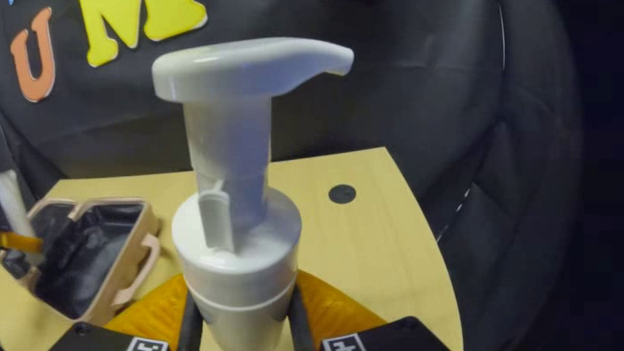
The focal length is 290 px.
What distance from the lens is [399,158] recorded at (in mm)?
780

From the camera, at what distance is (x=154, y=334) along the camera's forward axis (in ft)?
0.254

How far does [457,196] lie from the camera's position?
0.913m

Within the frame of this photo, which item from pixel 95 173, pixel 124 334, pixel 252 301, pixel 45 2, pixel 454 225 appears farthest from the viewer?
pixel 454 225

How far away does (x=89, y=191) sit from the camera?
693 millimetres

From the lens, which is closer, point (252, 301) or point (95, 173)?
point (252, 301)

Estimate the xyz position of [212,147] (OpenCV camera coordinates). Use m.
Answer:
(-0.025, -0.008, 0.070)

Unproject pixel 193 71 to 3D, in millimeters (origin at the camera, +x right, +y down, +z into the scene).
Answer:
(-25, -26, 56)

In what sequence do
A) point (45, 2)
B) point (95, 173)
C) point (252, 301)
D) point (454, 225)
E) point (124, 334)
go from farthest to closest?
1. point (454, 225)
2. point (95, 173)
3. point (45, 2)
4. point (252, 301)
5. point (124, 334)

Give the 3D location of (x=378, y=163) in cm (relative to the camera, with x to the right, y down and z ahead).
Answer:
(15.7, -3.0, 67.3)

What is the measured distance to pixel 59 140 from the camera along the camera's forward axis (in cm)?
66.7

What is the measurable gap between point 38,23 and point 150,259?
80.5 cm

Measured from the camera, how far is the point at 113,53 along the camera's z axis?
1.715 feet

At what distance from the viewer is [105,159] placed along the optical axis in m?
0.722

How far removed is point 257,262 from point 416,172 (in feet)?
2.647

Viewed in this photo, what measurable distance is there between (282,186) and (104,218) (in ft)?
1.382

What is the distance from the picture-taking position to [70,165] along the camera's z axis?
0.734 metres

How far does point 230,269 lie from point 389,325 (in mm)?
59

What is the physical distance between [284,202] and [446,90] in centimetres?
71.1

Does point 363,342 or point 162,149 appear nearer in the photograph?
point 363,342

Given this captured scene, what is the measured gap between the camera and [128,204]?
0.513 m

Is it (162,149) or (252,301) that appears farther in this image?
(162,149)

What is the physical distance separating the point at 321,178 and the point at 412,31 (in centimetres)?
43.6
